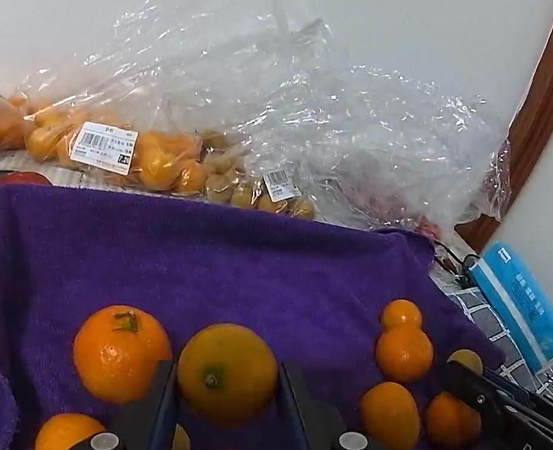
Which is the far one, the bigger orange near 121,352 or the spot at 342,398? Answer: the spot at 342,398
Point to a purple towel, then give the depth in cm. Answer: 233,256, 25.8 cm
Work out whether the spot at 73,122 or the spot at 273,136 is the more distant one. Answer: the spot at 273,136
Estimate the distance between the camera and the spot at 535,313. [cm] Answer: roughly 33.0 cm
